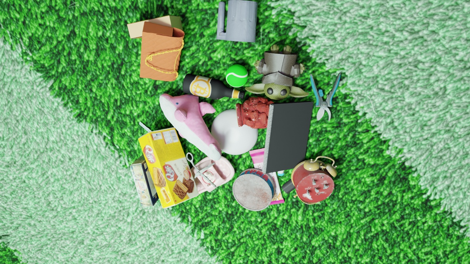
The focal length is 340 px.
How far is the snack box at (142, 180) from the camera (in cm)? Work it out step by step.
Endpoints: (136, 159), (151, 206)
Real size: about 15.7 cm
Apparent size = sqrt((151 - 136)^2 + (206 - 159)^2) = 49 px
Distance = focal length * real size / apparent size = 340 * 15.7 / 49 = 108.9 cm
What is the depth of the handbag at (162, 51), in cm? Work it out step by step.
Endpoints: (162, 25), (162, 80)
Real size: about 15.7 cm
Apparent size = 80 - 25 = 55 px
Distance = focal length * real size / apparent size = 340 * 15.7 / 55 = 97.1 cm
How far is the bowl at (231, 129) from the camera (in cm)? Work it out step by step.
Endpoints: (215, 117), (250, 149)
Real size: about 14.7 cm
Apparent size = sqrt((250 - 215)^2 + (149 - 117)^2) = 47 px
Distance = focal length * real size / apparent size = 340 * 14.7 / 47 = 106.3 cm
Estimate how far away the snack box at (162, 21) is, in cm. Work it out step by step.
Endpoints: (128, 30), (181, 21)
Real size: about 15.3 cm
Apparent size = sqrt((181 - 128)^2 + (30 - 21)^2) = 54 px
Distance = focal length * real size / apparent size = 340 * 15.3 / 54 = 96.3 cm
